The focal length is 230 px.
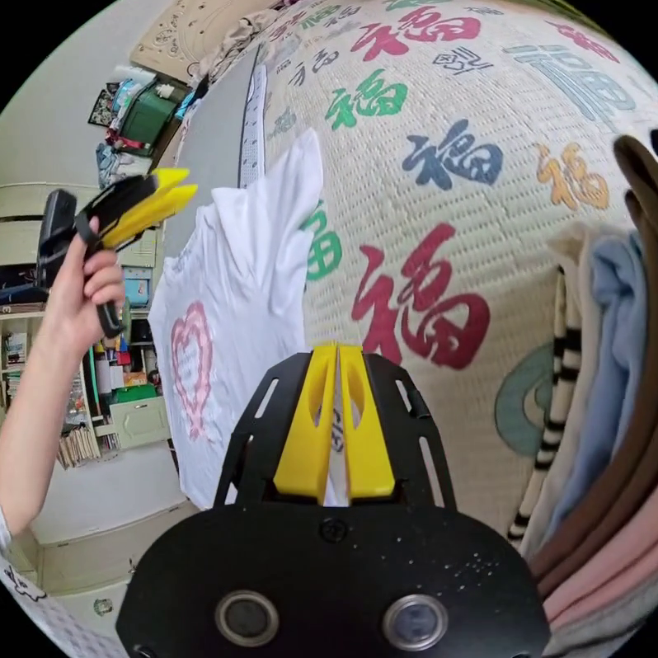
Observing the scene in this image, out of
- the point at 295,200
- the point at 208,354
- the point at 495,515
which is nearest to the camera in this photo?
the point at 495,515

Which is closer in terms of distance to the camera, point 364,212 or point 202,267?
point 364,212

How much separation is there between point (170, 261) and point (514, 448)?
92.6 centimetres

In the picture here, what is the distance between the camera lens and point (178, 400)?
0.61 meters

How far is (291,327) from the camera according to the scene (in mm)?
339

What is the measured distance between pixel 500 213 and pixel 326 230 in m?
0.21

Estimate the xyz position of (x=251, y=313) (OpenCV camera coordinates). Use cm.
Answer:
(-13.0, -2.7, 38.1)

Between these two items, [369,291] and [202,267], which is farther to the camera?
[202,267]

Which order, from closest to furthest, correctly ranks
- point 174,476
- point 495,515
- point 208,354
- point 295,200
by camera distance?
1. point 495,515
2. point 295,200
3. point 208,354
4. point 174,476

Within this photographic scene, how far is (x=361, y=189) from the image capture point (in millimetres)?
260

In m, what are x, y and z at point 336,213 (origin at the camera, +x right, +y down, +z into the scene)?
(0.009, -0.151, 0.286)

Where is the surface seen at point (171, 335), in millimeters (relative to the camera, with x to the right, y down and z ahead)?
(-484, 8, 628)

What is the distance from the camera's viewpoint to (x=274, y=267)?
1.194 feet

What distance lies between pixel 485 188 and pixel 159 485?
159.68 inches

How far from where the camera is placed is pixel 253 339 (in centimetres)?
37.8

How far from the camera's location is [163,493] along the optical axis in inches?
90.61

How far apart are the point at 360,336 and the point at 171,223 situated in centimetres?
90.7

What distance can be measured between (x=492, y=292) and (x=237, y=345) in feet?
1.27

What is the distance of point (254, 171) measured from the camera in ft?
1.33

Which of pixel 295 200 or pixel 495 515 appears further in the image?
pixel 295 200

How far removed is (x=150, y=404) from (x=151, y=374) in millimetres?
680

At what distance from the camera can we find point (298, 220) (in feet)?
1.08

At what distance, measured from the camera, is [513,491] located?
0.503ft
